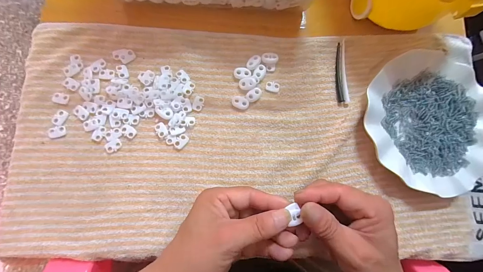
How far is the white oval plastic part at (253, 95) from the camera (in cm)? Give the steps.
Opposite edges: (247, 100), (260, 89)
Real size ≈ 2.2 cm
Size in the image = √((260 - 247)² + (100 - 89)²) = 17 px
Focal length ≈ 230 px
Depth = focal length × real size / size in the image = 230 × 2.2 / 17 = 29.8 cm
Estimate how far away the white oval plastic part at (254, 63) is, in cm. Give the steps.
Opposite edges: (260, 55), (247, 68)
Real size ≈ 2.3 cm
Size in the image = √((260 - 247)² + (68 - 55)²) = 18 px
Depth = focal length × real size / size in the image = 230 × 2.3 / 18 = 29.4 cm
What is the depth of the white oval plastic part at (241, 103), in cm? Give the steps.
Opposite edges: (231, 102), (249, 102)
Real size ≈ 2.3 cm
Size in the image = 249 - 231 = 18 px
Depth = focal length × real size / size in the image = 230 × 2.3 / 18 = 29.4 cm
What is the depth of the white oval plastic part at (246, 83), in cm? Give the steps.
Opposite edges: (238, 83), (257, 83)
Real size ≈ 2.4 cm
Size in the image = 257 - 238 = 19 px
Depth = focal length × real size / size in the image = 230 × 2.4 / 19 = 29.1 cm
